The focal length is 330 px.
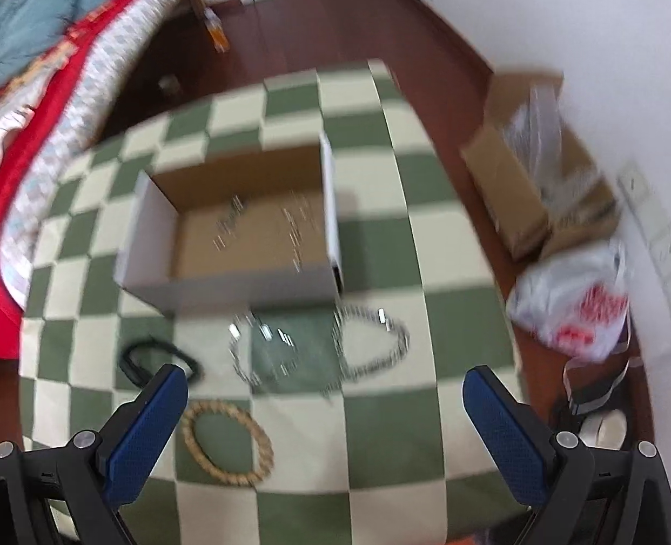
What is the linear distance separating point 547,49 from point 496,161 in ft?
1.415

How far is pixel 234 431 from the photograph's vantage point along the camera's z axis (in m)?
0.248

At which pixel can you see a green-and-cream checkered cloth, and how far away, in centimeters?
(381, 418), 24.4 centimeters

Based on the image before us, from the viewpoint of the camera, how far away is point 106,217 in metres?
0.359

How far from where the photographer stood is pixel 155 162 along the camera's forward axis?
0.386m

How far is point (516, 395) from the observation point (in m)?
0.238

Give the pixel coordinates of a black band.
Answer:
(160, 356)

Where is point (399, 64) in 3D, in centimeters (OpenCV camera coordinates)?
(26.2, -83.0, 112.6)

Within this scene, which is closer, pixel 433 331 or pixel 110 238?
pixel 433 331

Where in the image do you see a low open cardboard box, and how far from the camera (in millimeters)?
(240, 241), 319 millimeters

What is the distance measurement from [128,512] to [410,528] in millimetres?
265

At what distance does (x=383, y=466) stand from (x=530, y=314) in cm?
55.8

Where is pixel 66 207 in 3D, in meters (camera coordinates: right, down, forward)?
(-0.414, -0.102, 0.382)

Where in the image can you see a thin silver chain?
(268,354)

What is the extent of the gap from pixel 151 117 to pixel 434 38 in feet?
4.311

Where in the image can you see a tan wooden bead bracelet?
(227,443)

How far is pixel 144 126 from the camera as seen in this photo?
428mm

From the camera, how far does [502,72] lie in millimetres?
593

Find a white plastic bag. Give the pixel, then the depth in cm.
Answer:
(575, 305), 54.0 cm

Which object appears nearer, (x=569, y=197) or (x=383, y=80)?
(x=383, y=80)

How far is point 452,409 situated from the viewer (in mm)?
241

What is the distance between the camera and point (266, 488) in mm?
226
